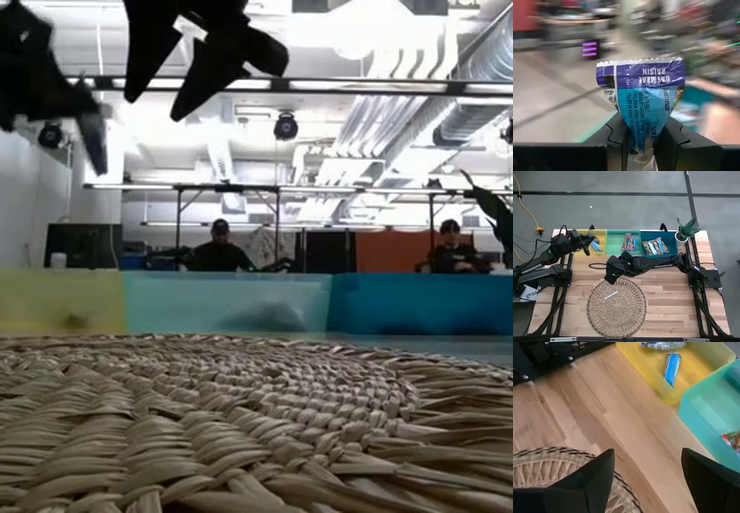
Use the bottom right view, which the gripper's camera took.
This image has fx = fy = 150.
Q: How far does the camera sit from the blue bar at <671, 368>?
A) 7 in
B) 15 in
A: B)
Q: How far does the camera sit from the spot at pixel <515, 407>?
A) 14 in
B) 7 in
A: A)
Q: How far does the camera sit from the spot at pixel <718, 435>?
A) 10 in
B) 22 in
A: A)
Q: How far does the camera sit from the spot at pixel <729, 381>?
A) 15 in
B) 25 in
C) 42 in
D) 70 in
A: A)
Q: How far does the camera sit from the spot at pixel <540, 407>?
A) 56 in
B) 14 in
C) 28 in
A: B)
